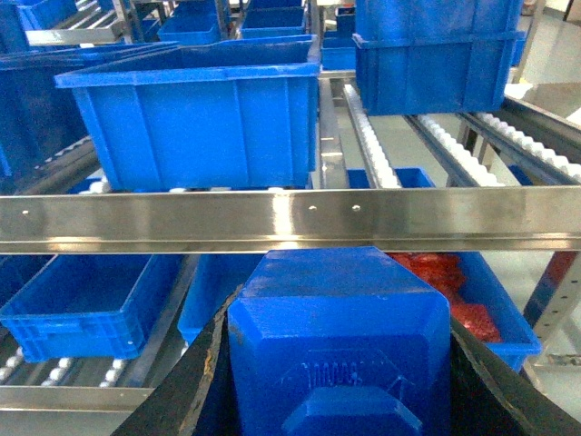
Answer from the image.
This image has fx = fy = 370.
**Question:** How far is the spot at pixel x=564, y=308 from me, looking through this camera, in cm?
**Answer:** I'd estimate 81.9 centimetres.

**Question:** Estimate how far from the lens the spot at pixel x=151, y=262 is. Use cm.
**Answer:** The depth is 107.2 centimetres.

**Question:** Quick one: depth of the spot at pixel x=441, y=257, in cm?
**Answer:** It's 109.8 centimetres away.

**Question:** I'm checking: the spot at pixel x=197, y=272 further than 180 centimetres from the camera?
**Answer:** No

